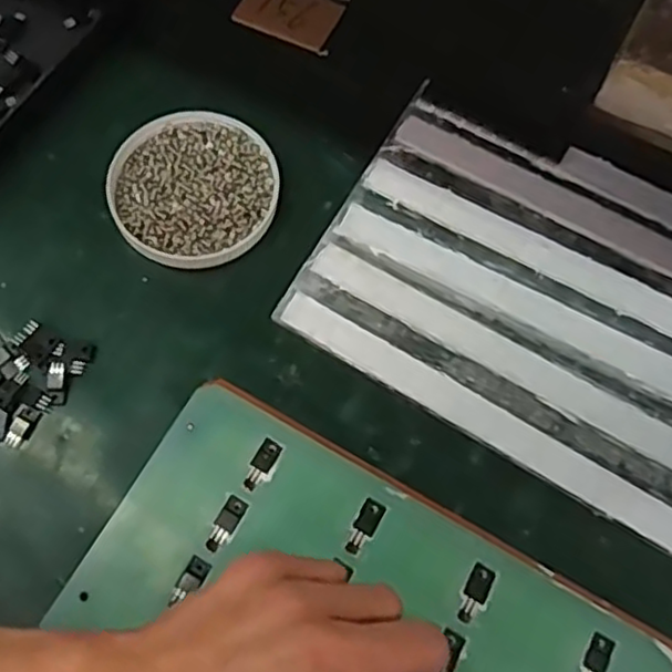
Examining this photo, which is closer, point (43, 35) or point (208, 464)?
point (208, 464)

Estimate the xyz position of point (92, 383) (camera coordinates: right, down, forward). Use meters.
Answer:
(-0.131, 0.026, 0.387)

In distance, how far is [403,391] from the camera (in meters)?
0.397

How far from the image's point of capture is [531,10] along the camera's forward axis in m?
0.516

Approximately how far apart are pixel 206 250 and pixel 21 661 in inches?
9.13

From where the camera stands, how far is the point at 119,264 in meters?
0.411

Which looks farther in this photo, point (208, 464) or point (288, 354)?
point (288, 354)

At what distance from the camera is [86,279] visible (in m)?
0.408

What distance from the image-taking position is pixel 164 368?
39.5cm

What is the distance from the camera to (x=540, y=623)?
339mm

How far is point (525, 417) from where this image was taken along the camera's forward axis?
0.403 m

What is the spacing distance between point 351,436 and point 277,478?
5.4 cm

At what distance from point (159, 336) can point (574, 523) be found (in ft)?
0.759

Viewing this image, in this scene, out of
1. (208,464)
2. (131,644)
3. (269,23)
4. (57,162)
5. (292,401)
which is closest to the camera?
(131,644)

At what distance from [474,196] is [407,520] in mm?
199

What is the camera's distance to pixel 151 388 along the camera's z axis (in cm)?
39.1

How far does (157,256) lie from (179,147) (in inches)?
2.95

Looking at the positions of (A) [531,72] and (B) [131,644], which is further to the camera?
(A) [531,72]

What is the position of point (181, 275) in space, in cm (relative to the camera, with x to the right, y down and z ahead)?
(-8.9, -3.5, 41.4)

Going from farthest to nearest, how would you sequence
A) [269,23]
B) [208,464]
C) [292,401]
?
[269,23], [292,401], [208,464]

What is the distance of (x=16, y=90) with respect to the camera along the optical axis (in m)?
0.445

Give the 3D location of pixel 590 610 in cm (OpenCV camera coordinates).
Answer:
(11.0, 12.0, 34.4)

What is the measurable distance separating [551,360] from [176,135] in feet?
0.829
